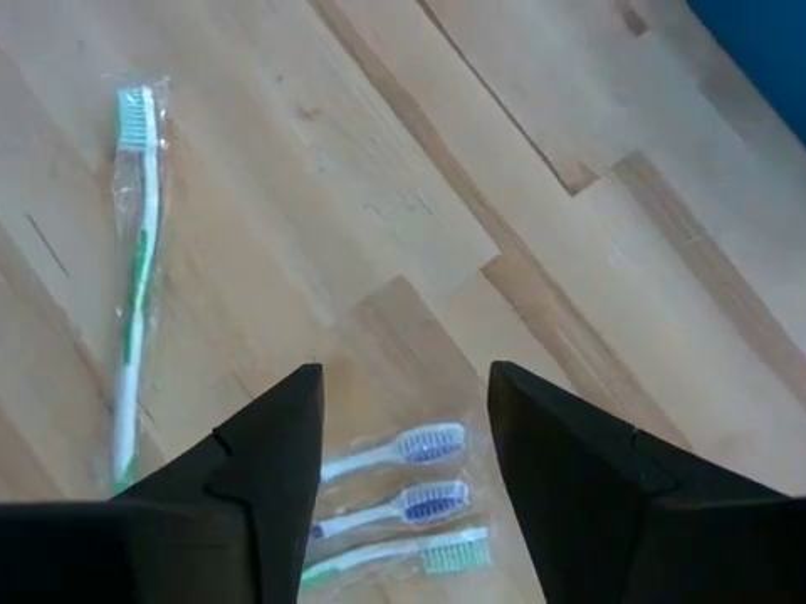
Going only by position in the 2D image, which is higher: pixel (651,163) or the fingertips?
Pixel (651,163).
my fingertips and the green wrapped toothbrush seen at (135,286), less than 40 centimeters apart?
Yes.
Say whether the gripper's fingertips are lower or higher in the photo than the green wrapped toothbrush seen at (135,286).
Lower.
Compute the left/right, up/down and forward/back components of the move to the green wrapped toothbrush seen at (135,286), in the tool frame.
11.5 centimeters left, 2.5 centimeters down, 13.7 centimeters forward.
